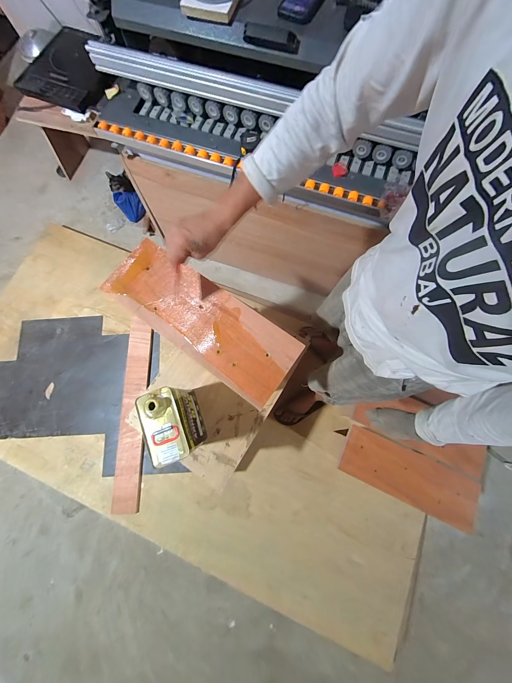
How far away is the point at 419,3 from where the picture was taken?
20.5 centimetres

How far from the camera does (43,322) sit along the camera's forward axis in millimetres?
1392

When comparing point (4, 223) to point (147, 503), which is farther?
point (4, 223)

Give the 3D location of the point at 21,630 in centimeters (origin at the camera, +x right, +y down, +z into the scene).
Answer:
(-99.4, 121.2, 113.5)

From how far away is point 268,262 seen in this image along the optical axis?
52.38 inches

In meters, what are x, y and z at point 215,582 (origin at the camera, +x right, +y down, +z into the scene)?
(-0.174, 1.006, 1.133)

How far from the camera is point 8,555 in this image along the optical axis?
1.210 metres

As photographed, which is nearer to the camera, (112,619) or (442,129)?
(442,129)

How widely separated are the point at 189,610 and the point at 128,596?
0.844 ft

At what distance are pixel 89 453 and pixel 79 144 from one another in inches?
75.37

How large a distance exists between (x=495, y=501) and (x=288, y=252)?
149.7 centimetres

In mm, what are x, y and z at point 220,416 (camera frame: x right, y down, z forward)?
(-115, 236, 834)

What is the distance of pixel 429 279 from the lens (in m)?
0.273

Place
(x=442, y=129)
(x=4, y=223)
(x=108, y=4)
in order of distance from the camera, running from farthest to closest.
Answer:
(x=4, y=223), (x=108, y=4), (x=442, y=129)

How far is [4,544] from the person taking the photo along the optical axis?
1224 millimetres

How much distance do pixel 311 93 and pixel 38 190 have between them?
210.1 cm

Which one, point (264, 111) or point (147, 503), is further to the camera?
point (147, 503)

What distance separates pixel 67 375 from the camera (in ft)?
4.371

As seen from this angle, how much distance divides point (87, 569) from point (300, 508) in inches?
37.37

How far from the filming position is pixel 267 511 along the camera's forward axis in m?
1.203

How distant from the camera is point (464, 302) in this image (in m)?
0.254

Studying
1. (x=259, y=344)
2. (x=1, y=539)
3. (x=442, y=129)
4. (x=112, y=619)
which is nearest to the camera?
(x=442, y=129)

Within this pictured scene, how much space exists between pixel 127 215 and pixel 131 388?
1.066 meters
